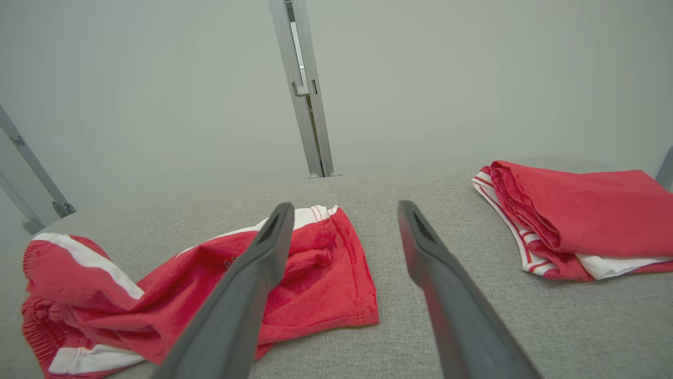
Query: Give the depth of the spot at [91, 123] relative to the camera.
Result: It's 30.8 inches away.
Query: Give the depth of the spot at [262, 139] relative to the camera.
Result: It's 29.7 inches away.
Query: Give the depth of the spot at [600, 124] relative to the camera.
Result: It's 25.0 inches away.
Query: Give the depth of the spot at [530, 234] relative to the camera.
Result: It's 9.8 inches away.
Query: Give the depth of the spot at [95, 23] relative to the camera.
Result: It's 25.2 inches away.
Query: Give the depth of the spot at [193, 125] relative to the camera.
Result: It's 29.7 inches away.
